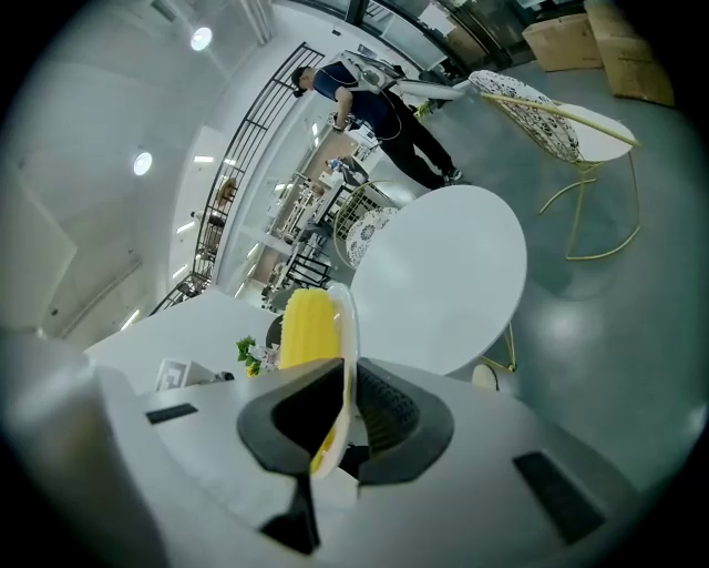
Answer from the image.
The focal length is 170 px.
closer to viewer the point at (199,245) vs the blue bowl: no blue bowl in this image
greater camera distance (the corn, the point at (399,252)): the point at (399,252)
